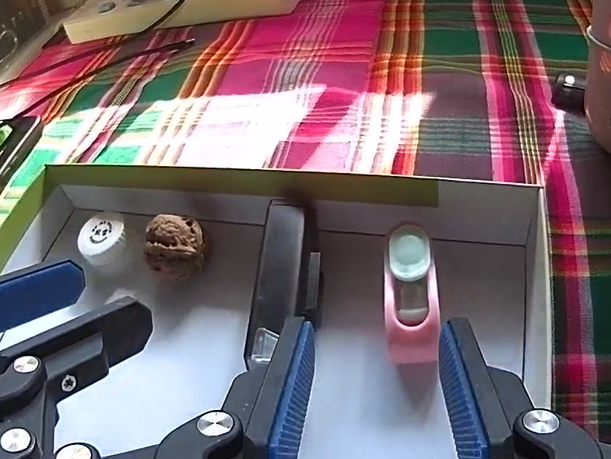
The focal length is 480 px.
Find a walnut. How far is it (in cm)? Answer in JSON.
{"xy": [175, 244], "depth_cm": 17.9}
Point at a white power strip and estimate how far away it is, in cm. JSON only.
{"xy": [196, 3], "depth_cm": 35.6}
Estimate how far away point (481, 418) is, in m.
0.079
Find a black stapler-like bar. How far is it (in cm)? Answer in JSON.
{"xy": [282, 266], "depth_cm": 16.3}
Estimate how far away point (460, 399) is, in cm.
9.1
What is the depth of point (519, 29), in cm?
30.6
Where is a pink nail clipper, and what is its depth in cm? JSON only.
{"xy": [411, 305], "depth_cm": 15.6}
